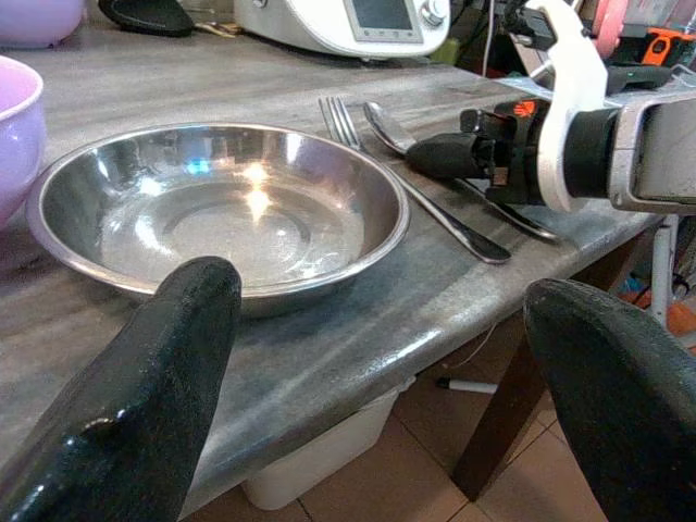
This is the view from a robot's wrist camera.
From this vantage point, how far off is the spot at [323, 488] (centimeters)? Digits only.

85.0

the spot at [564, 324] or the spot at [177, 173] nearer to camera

spot at [564, 324]

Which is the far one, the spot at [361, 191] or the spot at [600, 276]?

spot at [600, 276]

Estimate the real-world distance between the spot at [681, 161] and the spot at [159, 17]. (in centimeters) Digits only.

60.7

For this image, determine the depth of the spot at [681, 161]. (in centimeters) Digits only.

19.6

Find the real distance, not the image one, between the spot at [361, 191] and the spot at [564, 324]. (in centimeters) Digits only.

17.1

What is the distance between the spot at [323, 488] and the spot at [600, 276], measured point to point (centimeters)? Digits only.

63.5

